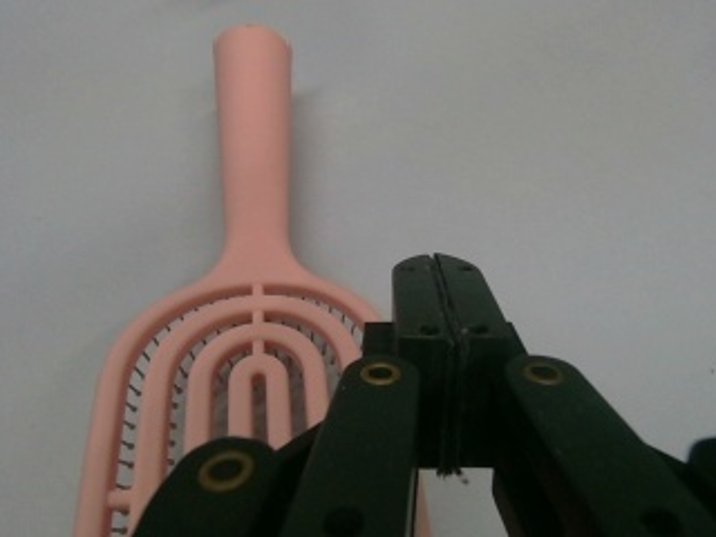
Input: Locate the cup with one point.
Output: I can't spot any cup.
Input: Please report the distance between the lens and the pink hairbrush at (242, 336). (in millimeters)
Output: 132 millimeters
